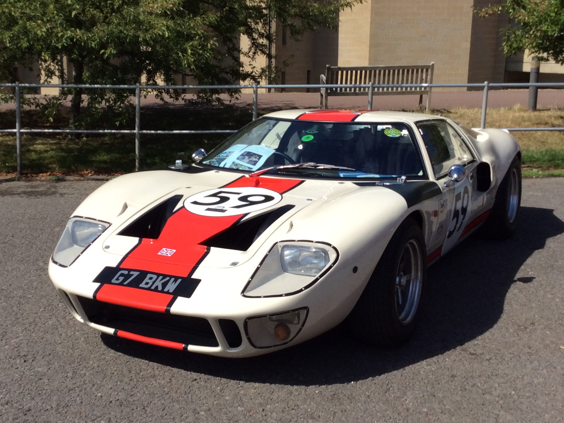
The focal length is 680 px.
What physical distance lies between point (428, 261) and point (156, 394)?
2071 millimetres

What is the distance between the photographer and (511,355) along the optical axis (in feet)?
13.1

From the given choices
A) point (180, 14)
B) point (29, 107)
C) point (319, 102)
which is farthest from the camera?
point (319, 102)

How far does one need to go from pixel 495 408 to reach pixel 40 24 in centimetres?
742

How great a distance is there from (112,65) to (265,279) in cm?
760

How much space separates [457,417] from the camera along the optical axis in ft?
10.9

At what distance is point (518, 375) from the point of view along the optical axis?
3.75 m

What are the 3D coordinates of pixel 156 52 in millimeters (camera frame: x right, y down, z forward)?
(-1791, -2260, 9530)

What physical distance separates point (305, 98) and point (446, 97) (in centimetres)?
421

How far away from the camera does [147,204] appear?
4171 mm

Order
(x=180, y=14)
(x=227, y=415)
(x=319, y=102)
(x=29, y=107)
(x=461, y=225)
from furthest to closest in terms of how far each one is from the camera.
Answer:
(x=319, y=102) > (x=29, y=107) > (x=180, y=14) > (x=461, y=225) > (x=227, y=415)

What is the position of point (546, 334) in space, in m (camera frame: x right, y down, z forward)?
(1.64, 0.76, 4.31)

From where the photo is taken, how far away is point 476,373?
3.77 meters

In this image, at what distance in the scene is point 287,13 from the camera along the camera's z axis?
11817 millimetres

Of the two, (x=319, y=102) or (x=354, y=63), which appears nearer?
(x=319, y=102)

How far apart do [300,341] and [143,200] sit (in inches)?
55.6

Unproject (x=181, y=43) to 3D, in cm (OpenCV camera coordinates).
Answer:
(-138, -231, 917)

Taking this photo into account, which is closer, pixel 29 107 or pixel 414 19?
pixel 29 107

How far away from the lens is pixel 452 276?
5356mm

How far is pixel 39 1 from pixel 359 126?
569cm

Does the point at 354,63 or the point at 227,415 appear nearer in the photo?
the point at 227,415

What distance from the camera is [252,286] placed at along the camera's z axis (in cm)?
340

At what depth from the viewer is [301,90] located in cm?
2235
